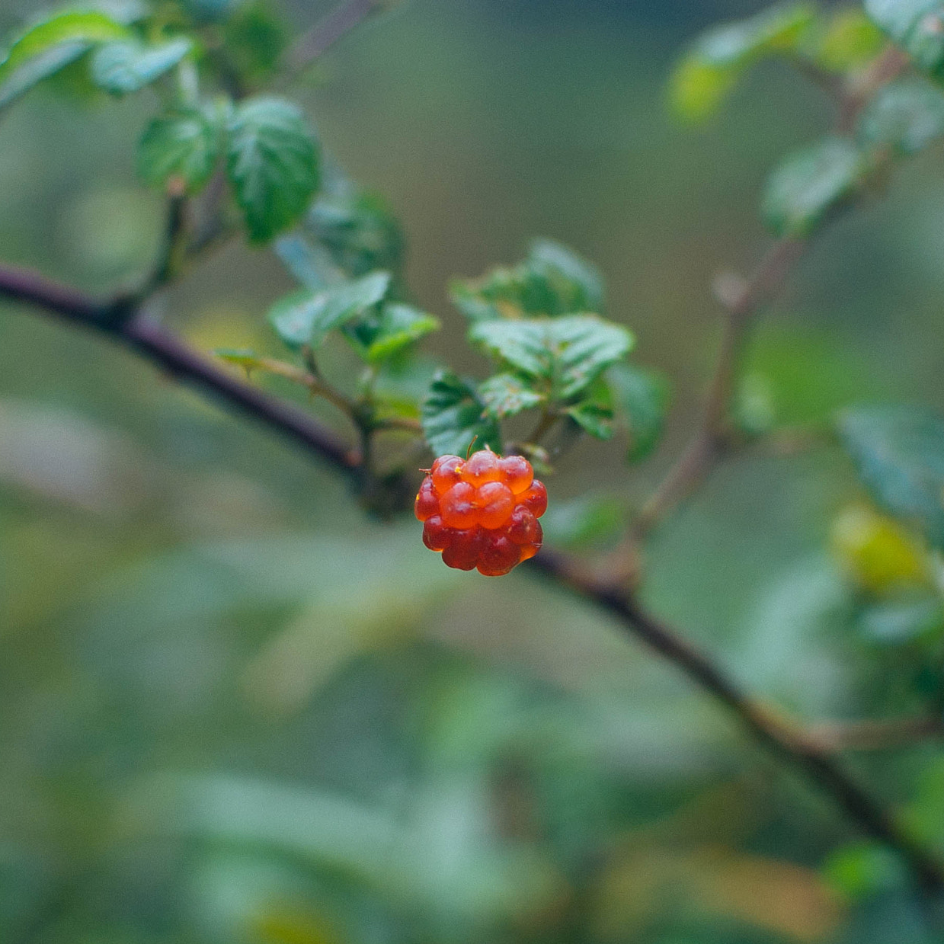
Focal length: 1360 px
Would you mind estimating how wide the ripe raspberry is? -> 0.013m
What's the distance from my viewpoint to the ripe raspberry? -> 0.134m
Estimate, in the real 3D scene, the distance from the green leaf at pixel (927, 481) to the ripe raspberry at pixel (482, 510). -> 0.076m
